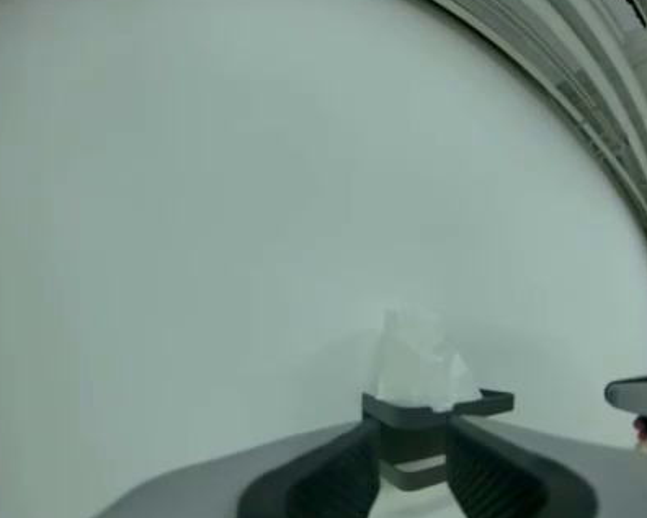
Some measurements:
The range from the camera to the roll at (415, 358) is 21.7 centimetres.
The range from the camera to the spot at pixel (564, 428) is 31.3 centimetres.
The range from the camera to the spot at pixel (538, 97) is 89.9 centimetres.
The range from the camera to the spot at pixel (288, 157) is 35.8 centimetres.
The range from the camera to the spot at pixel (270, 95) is 39.0 centimetres.
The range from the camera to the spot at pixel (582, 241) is 56.1 centimetres.
